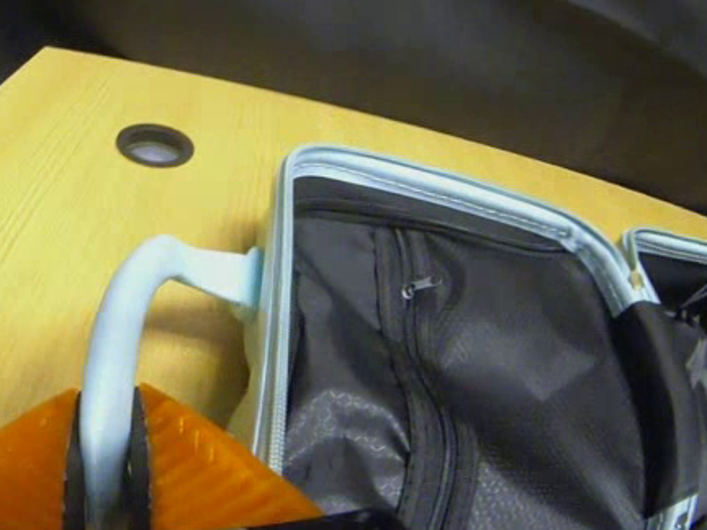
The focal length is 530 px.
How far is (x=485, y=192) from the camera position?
0.974ft

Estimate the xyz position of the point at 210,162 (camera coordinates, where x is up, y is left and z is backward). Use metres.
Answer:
(0.079, 0.097, -0.339)

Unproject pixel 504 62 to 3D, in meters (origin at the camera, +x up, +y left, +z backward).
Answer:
(0.196, -0.160, -0.449)

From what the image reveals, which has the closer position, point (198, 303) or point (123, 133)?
point (198, 303)

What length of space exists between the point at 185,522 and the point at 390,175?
0.728 feet

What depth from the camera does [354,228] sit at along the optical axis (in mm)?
274

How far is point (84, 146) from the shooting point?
0.296 meters

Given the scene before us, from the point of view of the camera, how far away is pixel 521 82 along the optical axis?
0.466m

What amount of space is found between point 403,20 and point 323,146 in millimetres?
239

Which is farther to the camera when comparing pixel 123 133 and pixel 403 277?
pixel 123 133

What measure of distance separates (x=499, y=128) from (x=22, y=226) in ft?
1.476

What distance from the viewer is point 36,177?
257mm

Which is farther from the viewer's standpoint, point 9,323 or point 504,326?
point 504,326

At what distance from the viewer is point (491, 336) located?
0.264m

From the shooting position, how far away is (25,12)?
1.148 ft

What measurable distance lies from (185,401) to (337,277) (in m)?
0.094

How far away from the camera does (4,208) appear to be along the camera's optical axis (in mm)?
228
